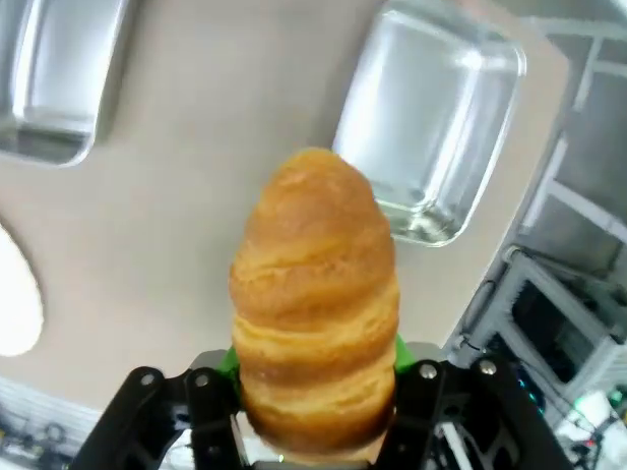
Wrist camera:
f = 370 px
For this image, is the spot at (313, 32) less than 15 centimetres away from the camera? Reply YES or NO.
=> NO.
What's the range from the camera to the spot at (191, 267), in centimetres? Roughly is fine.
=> It's about 33 centimetres away.
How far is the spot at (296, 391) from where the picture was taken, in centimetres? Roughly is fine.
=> 9 centimetres or so.
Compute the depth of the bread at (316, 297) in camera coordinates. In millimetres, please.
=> Roughly 87 millimetres from the viewpoint.
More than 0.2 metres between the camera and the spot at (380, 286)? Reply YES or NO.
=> NO.
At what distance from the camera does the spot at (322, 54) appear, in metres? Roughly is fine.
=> I'd say 0.26 metres.
